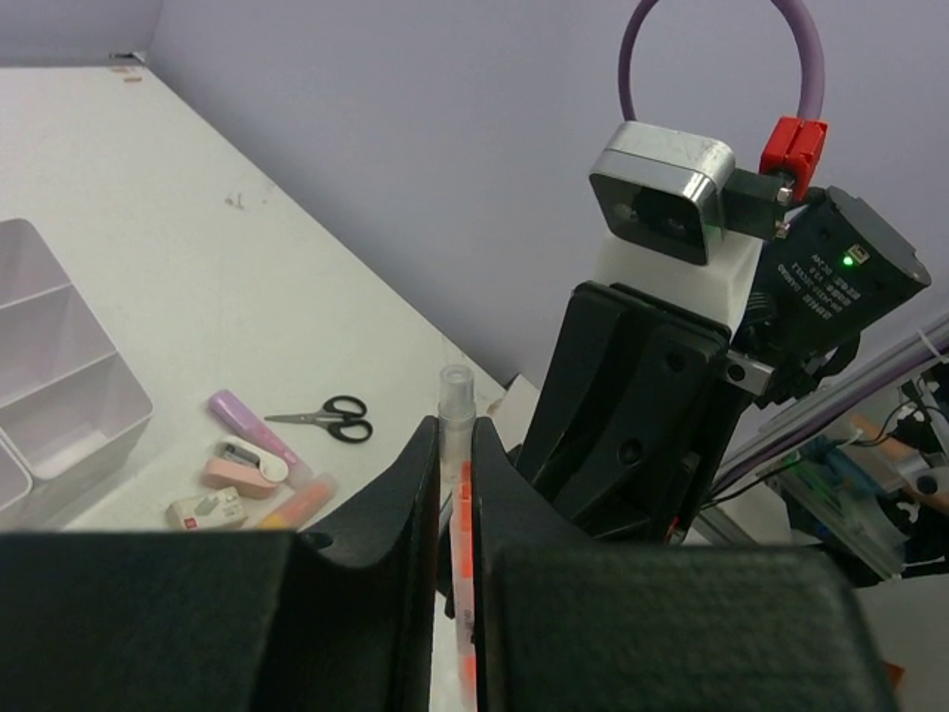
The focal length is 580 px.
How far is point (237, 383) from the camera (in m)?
0.573
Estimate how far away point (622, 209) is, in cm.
20.1
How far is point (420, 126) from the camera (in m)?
0.760
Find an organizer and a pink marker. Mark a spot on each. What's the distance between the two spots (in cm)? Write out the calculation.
Organizer: at (74, 404), depth ≈ 41.5 cm
Pink marker: at (226, 404), depth ≈ 53.0 cm
Difference across the image ≈ 6.0 cm
Depth difference = 53.0 - 41.5 = 11.5 cm
Distance = √(difference across the image² + depth difference²) = √(6.0² + 11.5²) = 13.0 cm
